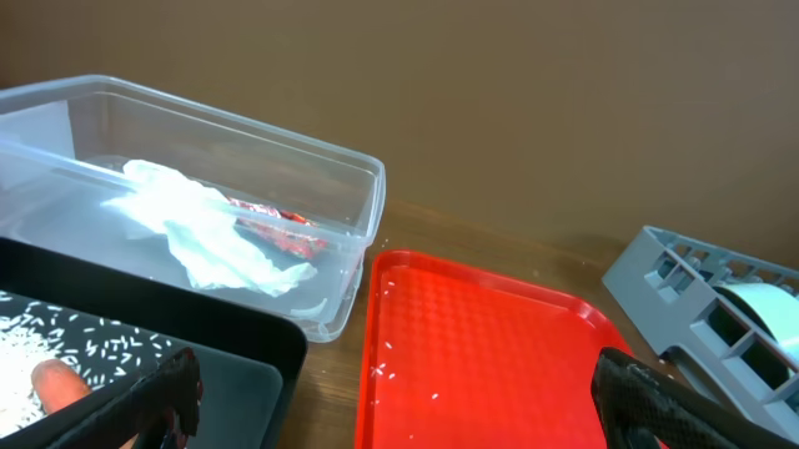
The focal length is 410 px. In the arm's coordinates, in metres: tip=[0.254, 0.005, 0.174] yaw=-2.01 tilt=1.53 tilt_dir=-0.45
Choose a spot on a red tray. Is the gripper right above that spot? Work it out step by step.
Red tray: pixel (483, 344)
Going straight down, the gripper lands: below the image
Offset right in the image ≈ 0.147 m
Offset up in the image ≈ 0.227 m
Image right, in the arm's axes = (cos(yaw), sin(yaw)) = (cos(-2.01), sin(-2.01)) = (-0.425, -0.905)
Image up, in the arm's axes = (-sin(yaw), cos(yaw)) = (0.905, -0.425)
Move = offset right * image right + offset up * image up = 0.147 * (-0.425, -0.905) + 0.227 * (0.905, -0.425) = (0.143, -0.230) m
Target = tip + move = (0.254, 0.005) + (0.143, -0.230) = (0.397, -0.225) m
Length of the move = sqrt(0.143^2 + (-0.230)^2) = 0.271 m
Lined up (within 0.02 m)? 0.271 >= 0.02, so no
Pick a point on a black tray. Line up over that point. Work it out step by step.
Black tray: pixel (247, 343)
Going straight down, the gripper lands: below the image
Offset right in the image ≈ -0.061 m
Offset up in the image ≈ 0.153 m
Image right, in the arm's axes = (cos(yaw), sin(yaw)) = (cos(-2.01), sin(-2.01)) = (-0.425, -0.905)
Image up, in the arm's axes = (-sin(yaw), cos(yaw)) = (0.905, -0.425)
Move = offset right * image right + offset up * image up = -0.061 * (-0.425, -0.905) + 0.153 * (0.905, -0.425) = (0.164, -0.010) m
Target = tip + move = (0.254, 0.005) + (0.164, -0.010) = (0.418, -0.005) m
Length of the move = sqrt(0.164^2 + (-0.010)^2) = 0.164 m
Lined up to begin with (within 0.02 m)? 0.164 >= 0.02, so no
